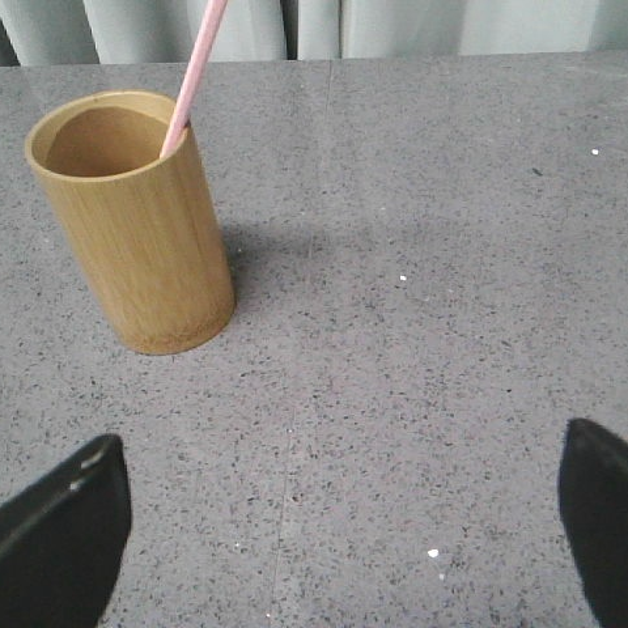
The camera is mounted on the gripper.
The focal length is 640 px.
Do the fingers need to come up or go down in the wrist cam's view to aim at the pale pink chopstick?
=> Shift up.
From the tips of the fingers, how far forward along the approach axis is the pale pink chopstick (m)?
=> It's 0.204 m.
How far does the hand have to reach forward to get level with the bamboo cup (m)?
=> Close to 0.199 m.
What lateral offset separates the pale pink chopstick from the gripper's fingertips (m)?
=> 0.061 m left, approximately.
